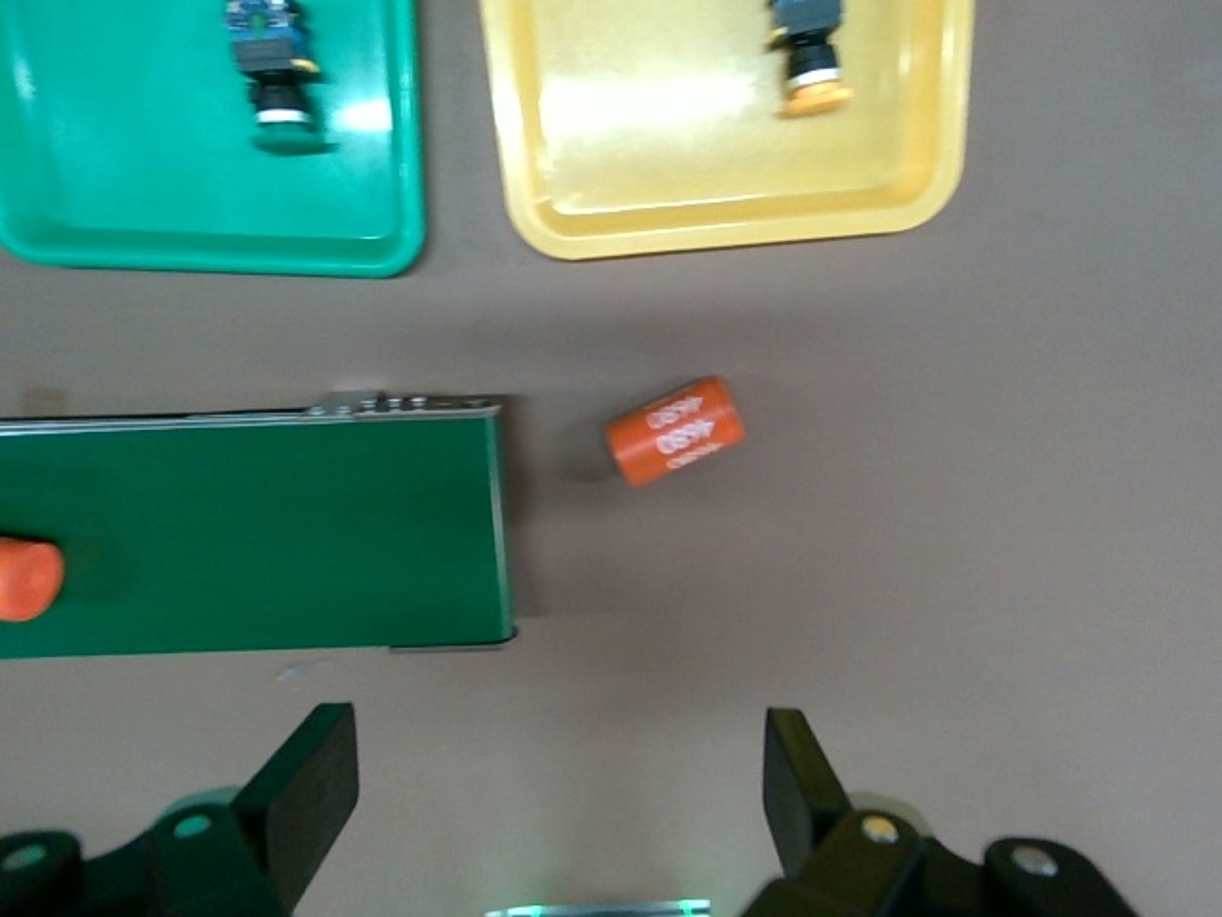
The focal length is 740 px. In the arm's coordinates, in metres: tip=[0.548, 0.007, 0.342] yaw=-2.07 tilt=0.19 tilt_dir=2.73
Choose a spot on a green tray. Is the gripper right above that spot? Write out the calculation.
Green tray: at (281, 530)
Going straight down, the gripper lands at: (585, 397)
Offset right in the image ≈ -0.185 m
Offset up in the image ≈ -0.063 m
Image right, in the arm's axes = (cos(yaw), sin(yaw)) = (cos(-2.07), sin(-2.07)) = (-0.479, -0.878)
Image up, in the arm's axes = (-sin(yaw), cos(yaw)) = (0.878, -0.479)
Move = offset right * image right + offset up * image up = -0.185 * (-0.479, -0.878) + (-0.063) * (0.878, -0.479) = (0.033, 0.193) m
Goal = tip + move = (0.548, 0.007) + (0.033, 0.193) = (0.581, 0.200) m
Distance to move = sqrt(0.033^2 + 0.193^2) = 0.196 m
Lined up (within 0.02 m)? 0.196 >= 0.02, so no
